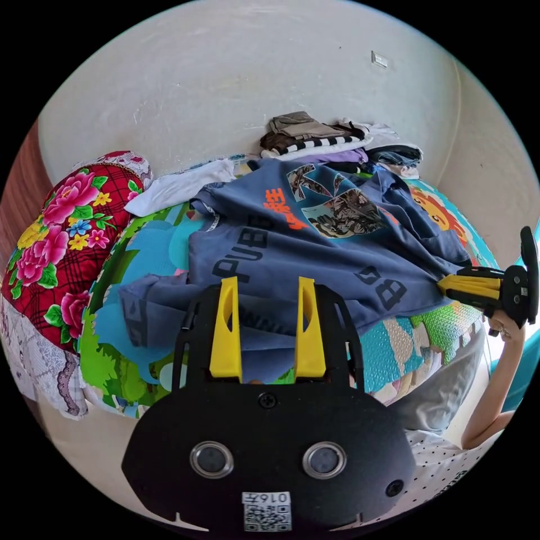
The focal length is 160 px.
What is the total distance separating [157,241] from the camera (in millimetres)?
335

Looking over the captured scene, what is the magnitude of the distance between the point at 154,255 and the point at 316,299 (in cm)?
37.3

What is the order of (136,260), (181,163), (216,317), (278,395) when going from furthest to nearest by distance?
(181,163), (136,260), (216,317), (278,395)

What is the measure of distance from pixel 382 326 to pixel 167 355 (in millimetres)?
322

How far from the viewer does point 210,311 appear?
3.45 inches

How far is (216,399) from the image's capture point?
0.04 m

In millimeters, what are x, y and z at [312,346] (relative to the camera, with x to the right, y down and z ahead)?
(19, 34, 70)

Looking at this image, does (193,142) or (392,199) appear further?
(193,142)

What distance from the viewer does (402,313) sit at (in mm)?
187

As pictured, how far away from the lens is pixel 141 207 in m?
0.41

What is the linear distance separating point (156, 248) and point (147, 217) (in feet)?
0.68

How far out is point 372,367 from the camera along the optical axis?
6.45 inches

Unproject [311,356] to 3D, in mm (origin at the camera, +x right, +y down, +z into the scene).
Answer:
(18, 37, 66)

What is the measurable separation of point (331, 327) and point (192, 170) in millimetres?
908

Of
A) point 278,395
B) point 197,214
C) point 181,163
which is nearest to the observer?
point 278,395

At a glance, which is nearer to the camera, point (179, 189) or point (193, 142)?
point (179, 189)

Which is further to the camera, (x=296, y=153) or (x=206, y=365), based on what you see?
(x=296, y=153)

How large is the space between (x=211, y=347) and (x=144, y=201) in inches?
26.12

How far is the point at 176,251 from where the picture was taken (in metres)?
0.31

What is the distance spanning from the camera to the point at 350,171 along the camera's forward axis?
499 millimetres

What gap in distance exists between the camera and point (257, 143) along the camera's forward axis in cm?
62.8

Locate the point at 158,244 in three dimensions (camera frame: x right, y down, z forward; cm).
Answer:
(-27.7, -7.6, 32.5)

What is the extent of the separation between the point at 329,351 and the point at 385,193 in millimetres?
515
